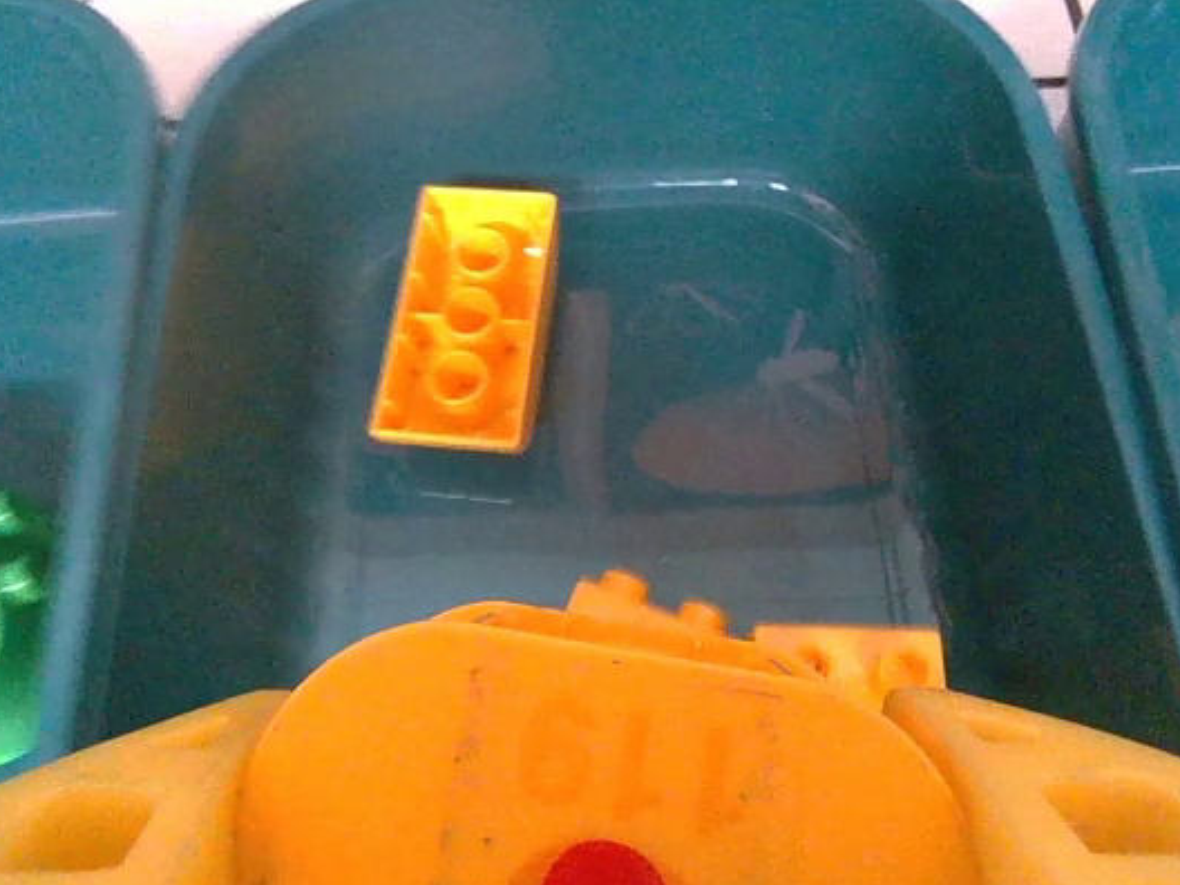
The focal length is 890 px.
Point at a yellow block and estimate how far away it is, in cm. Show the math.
Location: (459, 385)
Edge pixels: (397, 307), (545, 328)
Apparent size = sqrt((545 - 397)**2 + (328 - 307)**2) = 149 px
Physical size ~ 3.3 cm
Depth = focal length * physical size / apparent size = 890 * 3.3 / 149 = 19.7 cm
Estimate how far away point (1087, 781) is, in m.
0.069
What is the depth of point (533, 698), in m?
0.069
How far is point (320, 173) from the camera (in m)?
0.202
